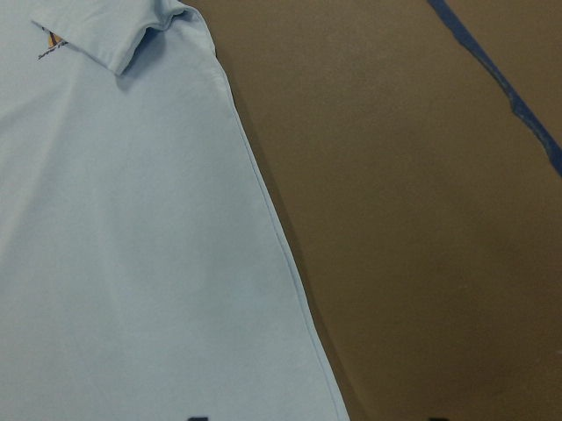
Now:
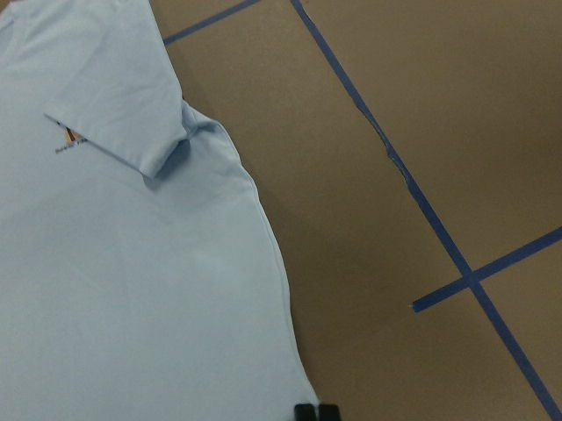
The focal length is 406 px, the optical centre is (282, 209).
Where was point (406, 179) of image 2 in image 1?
[545, 147]
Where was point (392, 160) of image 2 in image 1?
[522, 118]
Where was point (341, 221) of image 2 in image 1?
[440, 217]
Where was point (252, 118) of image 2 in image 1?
[305, 75]
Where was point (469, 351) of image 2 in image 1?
out of view
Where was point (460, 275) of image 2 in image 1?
out of view
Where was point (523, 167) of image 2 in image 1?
out of view
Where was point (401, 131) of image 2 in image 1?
[535, 72]
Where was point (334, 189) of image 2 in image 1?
[427, 168]
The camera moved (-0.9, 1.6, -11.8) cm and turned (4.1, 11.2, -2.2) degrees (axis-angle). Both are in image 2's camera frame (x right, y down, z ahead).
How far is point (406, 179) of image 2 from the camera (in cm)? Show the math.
In image 1: (545, 147)
Lens distortion: small
Without the rotation = (545, 147) rotated by (-4.1, -11.2, 2.2) degrees = (444, 189)
Shift in x = 444 - 406 = 38 px
Pixels from centre = 444 - 282 = 162 px
Depth = (focal length * move right - pixels from centre * move ahead) / shift = (406 * (-0.9) - 162 * (-11.8)) / 38 = (-365.4 - (-1911.6)) / 38 = 1546.2 / 38 = 40.7 cm
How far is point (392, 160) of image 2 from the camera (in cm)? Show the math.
In image 1: (522, 118)
Lens distortion: small
Without the rotation = (522, 118) rotated by (-4.1, -11.2, 2.2) degrees = (425, 162)
Shift in x = 425 - 392 = 33 px
Pixels from centre = 425 - 282 = 143 px
Depth = (focal length * move right - pixels from centre * move ahead) / shift = (406 * (-0.9) - 143 * (-11.8)) / 33 = (-365.4 - (-1687.4)) / 33 = 1322 / 33 = 40.1 cm
